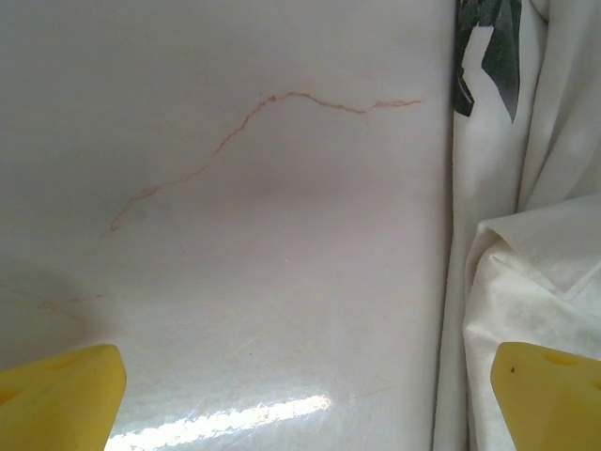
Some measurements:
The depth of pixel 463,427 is 177 mm.
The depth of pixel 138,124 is 102 mm.
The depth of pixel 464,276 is 166 mm.
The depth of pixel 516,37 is 157 mm.
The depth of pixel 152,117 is 104 mm.
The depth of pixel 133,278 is 106 mm.
